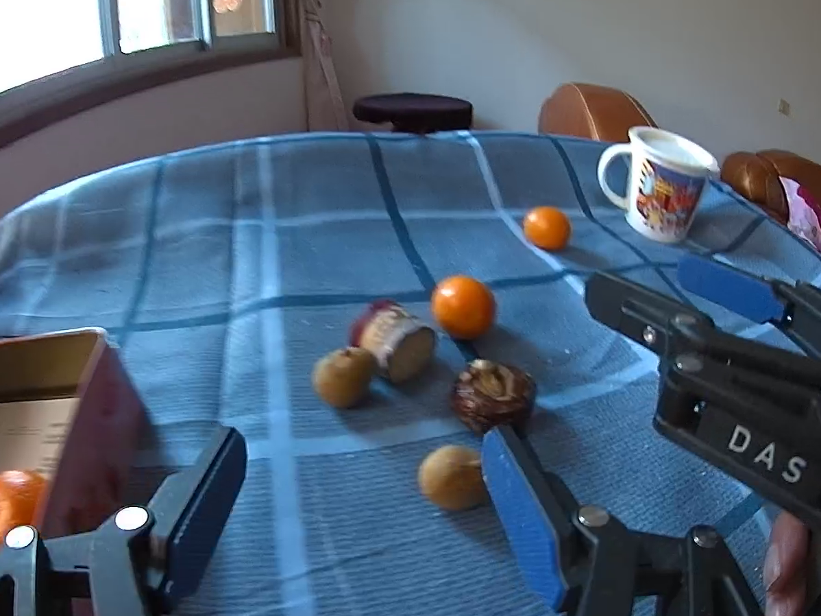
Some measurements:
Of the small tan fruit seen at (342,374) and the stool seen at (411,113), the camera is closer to the small tan fruit.
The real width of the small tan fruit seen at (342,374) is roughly twenty-five millimetres.
